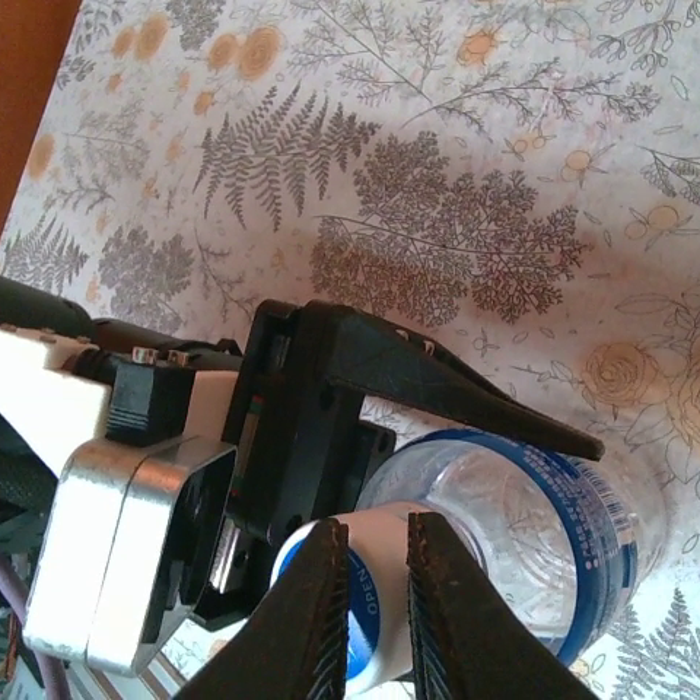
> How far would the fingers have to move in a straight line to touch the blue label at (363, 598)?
About 0.3 inches straight-line.
